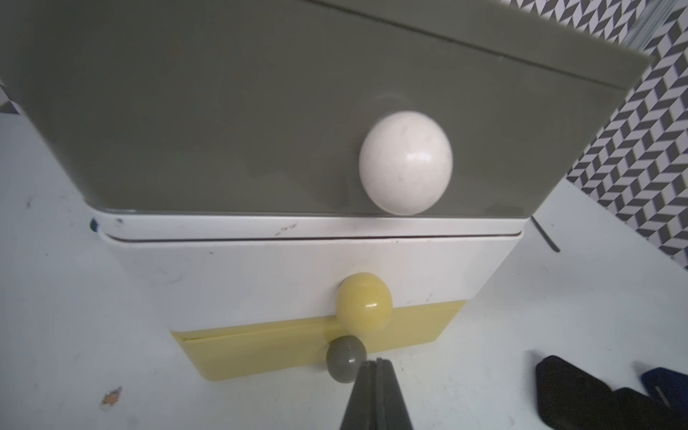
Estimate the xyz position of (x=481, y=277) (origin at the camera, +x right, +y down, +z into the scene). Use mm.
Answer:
(82, 31, 171)

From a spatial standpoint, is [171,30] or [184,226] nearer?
[171,30]

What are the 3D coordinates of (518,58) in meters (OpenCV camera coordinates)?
(0.052, -0.055, 0.082)

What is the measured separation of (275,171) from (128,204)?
1.97 inches

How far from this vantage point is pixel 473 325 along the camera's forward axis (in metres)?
0.26

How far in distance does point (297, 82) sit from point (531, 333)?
32.0cm

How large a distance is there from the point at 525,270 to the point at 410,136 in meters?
0.35

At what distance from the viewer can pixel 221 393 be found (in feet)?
0.57

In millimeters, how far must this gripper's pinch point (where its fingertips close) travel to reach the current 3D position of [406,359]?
143

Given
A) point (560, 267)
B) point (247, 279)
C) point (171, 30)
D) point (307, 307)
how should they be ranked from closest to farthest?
point (171, 30)
point (247, 279)
point (307, 307)
point (560, 267)

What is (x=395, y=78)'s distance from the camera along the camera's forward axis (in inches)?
2.93

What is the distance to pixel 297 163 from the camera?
8.4cm

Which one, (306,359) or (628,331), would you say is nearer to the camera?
(306,359)

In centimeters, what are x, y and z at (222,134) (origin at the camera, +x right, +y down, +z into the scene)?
(-4.4, -2.7, 7.4)

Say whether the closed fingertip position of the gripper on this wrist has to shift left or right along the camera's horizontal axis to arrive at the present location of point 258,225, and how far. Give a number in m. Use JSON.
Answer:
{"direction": "left", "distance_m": 0.043}

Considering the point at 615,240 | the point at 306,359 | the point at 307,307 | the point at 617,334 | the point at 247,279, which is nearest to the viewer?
the point at 247,279

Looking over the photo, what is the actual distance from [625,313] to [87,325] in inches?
22.66

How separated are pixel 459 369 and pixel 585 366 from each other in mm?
147

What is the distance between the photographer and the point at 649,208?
20.98 inches

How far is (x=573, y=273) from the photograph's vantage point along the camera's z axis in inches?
14.04

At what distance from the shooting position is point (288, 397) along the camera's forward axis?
180 millimetres

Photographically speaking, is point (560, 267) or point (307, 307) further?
point (560, 267)

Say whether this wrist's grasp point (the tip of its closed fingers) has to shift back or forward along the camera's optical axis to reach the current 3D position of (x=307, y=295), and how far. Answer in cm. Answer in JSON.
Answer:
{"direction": "forward", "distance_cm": 3.8}

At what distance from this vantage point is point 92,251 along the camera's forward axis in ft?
0.74

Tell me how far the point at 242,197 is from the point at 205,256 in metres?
0.03

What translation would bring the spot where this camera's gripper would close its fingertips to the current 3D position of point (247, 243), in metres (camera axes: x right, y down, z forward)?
(-0.049, -0.045, 0.005)

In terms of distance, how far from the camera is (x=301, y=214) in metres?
0.10
